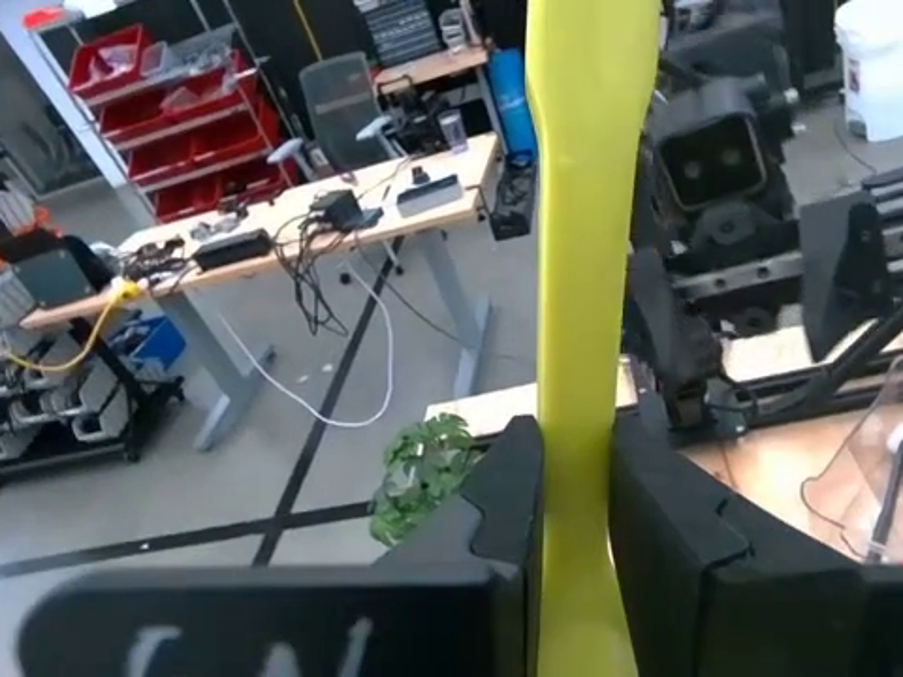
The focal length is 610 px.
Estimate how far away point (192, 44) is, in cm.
449.4
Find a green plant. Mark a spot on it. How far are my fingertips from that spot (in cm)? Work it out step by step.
Where the fingertips would meet: pixel (579, 450), depth: about 11.0 cm
Green plant: pixel (431, 457), depth: about 75.0 cm
Ahead = object depth - fingertip depth = 75.0 - 11.0 = 64.0 cm
Right of the fingertips: about -12.2 cm
Down from the fingertips: about 12.1 cm
Total distance = sqrt(ahead^2 + right^2 + down^2) = sqrt(64.0^2 + (-12.2)^2 + 12.1^2) = 66.3 cm
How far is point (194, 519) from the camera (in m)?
2.322
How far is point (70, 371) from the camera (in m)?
2.540
